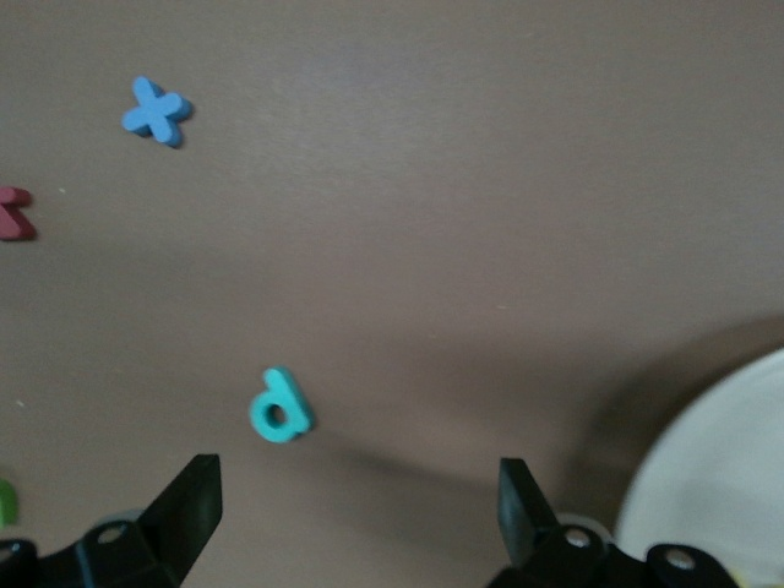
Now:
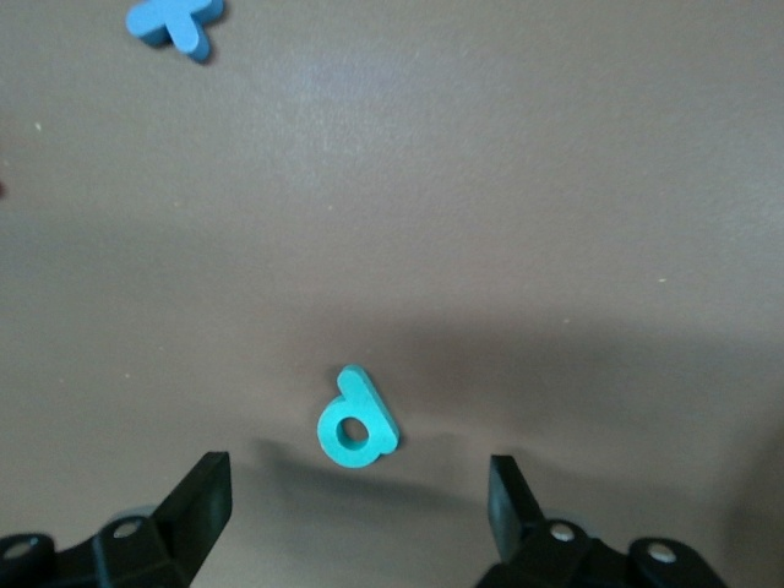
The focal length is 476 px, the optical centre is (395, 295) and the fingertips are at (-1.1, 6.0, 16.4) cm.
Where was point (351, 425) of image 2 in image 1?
[275, 410]
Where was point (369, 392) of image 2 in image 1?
[289, 387]
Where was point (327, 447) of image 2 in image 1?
[255, 424]
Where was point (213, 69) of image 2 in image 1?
[184, 151]
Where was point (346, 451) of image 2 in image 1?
[270, 428]
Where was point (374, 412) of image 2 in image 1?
[293, 402]
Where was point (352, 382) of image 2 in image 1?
[275, 378]
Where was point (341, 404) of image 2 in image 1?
[266, 394]
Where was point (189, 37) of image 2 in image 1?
[164, 131]
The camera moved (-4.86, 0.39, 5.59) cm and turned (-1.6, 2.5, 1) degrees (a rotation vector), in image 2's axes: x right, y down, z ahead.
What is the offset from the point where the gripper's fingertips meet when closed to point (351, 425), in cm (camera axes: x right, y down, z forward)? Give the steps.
Same point in image 1: (275, 410)
Lens distortion: small
With the camera's turn undone = (275, 410) rotated by (1.6, -2.5, -1) degrees = (255, 400)
Disparity in x = 255 − 351 = -96 px
Pixels from centre = 255 − 395 = -140 px
Depth = (focal length × move right − pixels from centre × move ahead) / disparity = (476 × (-4.86) − (-140) × 5.59) / (-96) = (-2313.36 − (-782.6)) / (-96) = -1530.76 / (-96) = 15.9 cm
Right of the camera = (x − centre x) × depth / focal length = (351 − 395) × 15.9 / 476 = -1.5 cm
Down from the camera = (y − centre y) × depth / focal length = (425 − 295) × 15.9 / 476 = 4.3 cm
Offset = (right, down, depth) − fingertips = (-1.5, 4.3, 15.9) − (-1.1, 6.0, 16.4) = (-0.4, -1.7, -0.5) cm
Between the fingers? maybe
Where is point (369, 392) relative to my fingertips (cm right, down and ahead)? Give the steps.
Same point in image 1: (289, 387)
Lens distortion: small
With the camera's turn undone = (289, 387) rotated by (1.6, -2.5, -1) degrees = (269, 376)
Disparity in x = 269 − 369 = -100 px
Pixels from centre = 269 − 395 = -126 px
Depth = (focal length × move right − pixels from centre × move ahead) / disparity = (476 × (-4.86) − (-126) × 5.59) / (-100) = (-2313.36 − (-704.34)) / (-100) = -1609.02 / (-100) = 16.1 cm
Right of the camera = (x − centre x) × depth / focal length = (369 − 395) × 16.1 / 476 = -0.9 cm
Down from the camera = (y − centre y) × depth / focal length = (392 − 295) × 16.1 / 476 = 3.3 cm
Offset = (right, down, depth) − fingertips = (-0.9, 3.3, 16.1) − (-1.1, 6.0, 16.4) = (0.2, -2.7, -0.3) cm
Between the fingers? no
